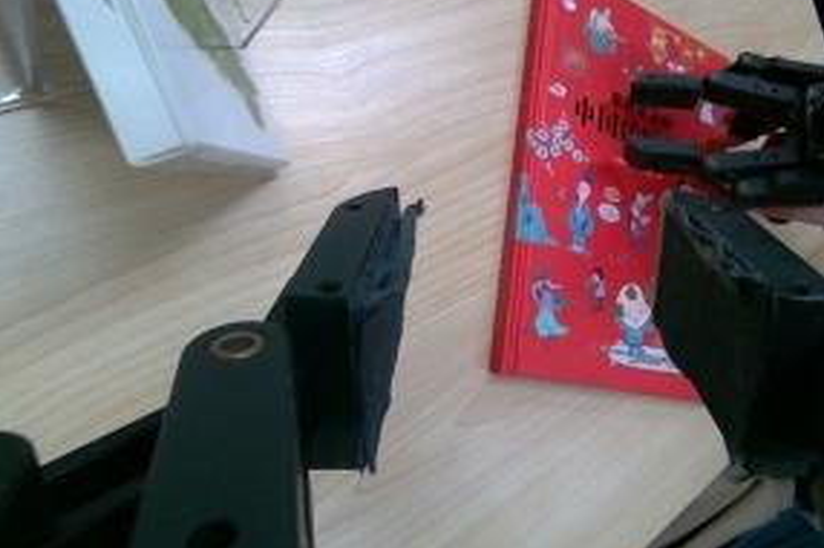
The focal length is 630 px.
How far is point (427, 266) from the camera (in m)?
0.310
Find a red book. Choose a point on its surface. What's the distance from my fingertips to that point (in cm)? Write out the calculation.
Where the fingertips would meet: pixel (524, 241), depth ≈ 11.2 cm
Red book: pixel (577, 336), depth ≈ 34.3 cm
Forward = object depth − fingertip depth = 34.3 − 11.2 = 23.1 cm
Right of the fingertips ≈ 5.0 cm
Down from the fingertips ≈ 5.6 cm
Straight-line distance = √(forward² + right² + down²) = √(23.1² + 5.0² + 5.6²) = 24.3 cm
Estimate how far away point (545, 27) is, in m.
0.361
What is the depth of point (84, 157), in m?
0.235
